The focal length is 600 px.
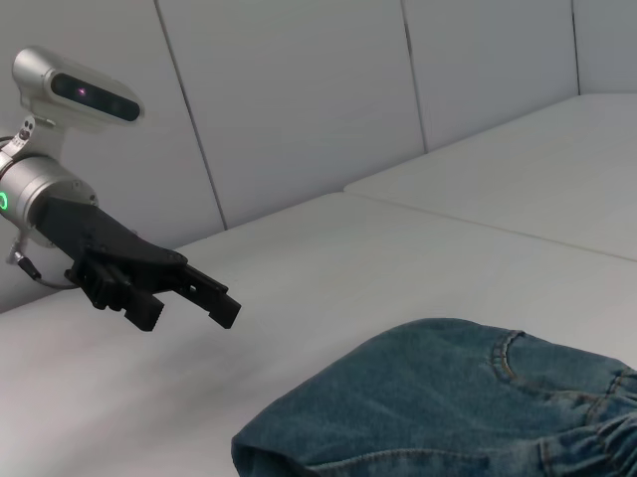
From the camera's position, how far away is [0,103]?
0.736 m

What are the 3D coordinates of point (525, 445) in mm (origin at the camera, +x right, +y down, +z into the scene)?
(87, 90, 265)

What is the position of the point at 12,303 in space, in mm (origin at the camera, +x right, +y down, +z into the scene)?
(-416, 85, 810)

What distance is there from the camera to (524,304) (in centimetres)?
50.4

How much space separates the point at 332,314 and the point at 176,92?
423 millimetres

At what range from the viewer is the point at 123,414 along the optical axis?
0.488 meters

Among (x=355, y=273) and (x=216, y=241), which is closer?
(x=355, y=273)

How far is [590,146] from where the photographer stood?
34.76 inches

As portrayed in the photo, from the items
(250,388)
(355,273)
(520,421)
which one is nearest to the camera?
(520,421)

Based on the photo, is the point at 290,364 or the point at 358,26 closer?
the point at 290,364

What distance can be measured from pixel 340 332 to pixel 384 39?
0.571 meters

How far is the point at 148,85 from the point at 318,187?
0.980 ft

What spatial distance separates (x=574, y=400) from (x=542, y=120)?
869mm

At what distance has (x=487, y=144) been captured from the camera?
1027mm

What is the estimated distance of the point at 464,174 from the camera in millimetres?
898

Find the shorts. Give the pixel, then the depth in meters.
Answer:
(448,398), 0.363 meters

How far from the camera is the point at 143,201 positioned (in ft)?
2.759

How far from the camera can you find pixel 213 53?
826mm
